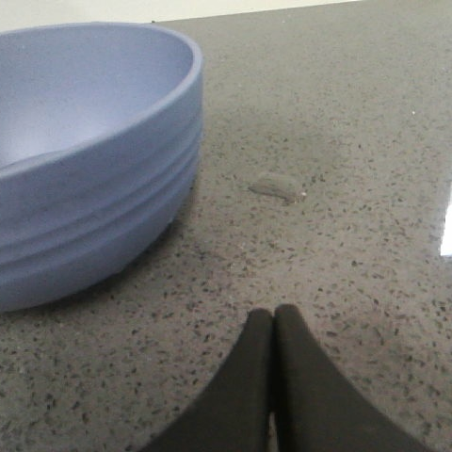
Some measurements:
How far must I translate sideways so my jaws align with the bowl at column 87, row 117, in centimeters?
8.8 centimetres to the left

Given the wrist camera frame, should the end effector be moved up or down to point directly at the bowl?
Up

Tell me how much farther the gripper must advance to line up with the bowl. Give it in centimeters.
12.5 centimetres

